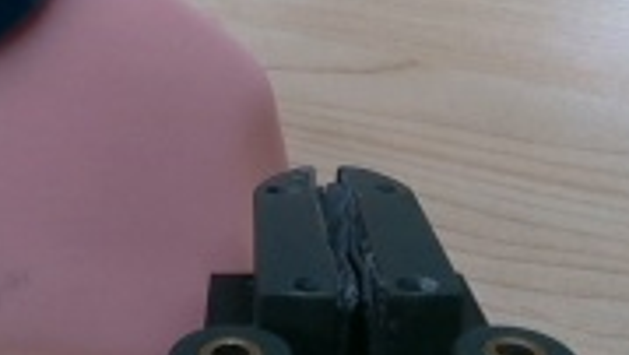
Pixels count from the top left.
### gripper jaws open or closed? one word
Closed

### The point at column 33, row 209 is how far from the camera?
Approx. 10.0 cm.

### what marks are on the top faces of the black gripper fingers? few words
small round holes

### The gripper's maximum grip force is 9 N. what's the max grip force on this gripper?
The gripper's maximum grip force is 9 N.

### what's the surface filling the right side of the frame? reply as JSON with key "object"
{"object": "wooden surface"}

